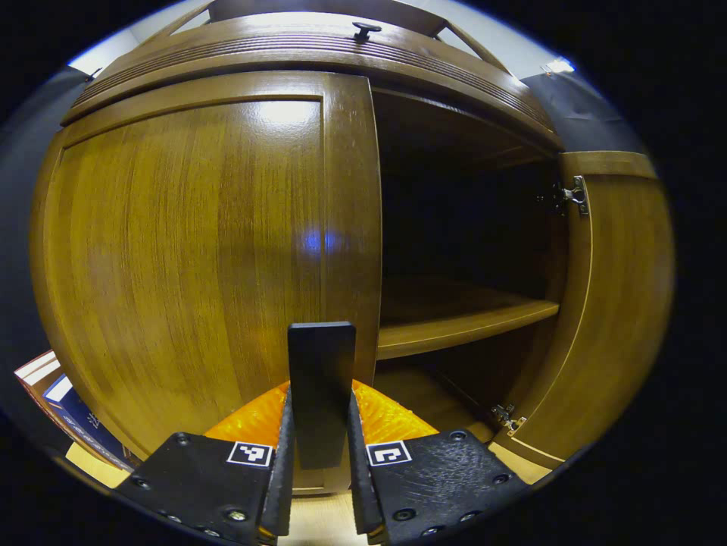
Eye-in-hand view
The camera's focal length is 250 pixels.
How far away from the viewer does the dark upright handle seen at <320, 356> sit?
A) 1.7 inches B) 4.0 inches C) 2.7 inches D) 6.1 inches
B
Estimate the distance that separates the spot at pixel <191, 280> and the dark upright handle seen at <320, 356>.
A) 1.6 inches B) 3.2 inches C) 0.8 inches
B
Roughly how much farther back than the spot at pixel <271, 184> is the spot at pixel <399, 269>?
A) 21.4 inches B) 46.5 inches C) 31.5 inches D) 14.5 inches
D
Compute the depth of the spot at pixel <298, 165> in camera coordinates.
A) 4.5 inches B) 2.9 inches C) 1.2 inches D) 1.9 inches
A
Where along the depth axis is the spot at pixel <334, 394>, counting from the camera?
A) 6.3 inches B) 4.1 inches C) 9.8 inches D) 15.0 inches
B
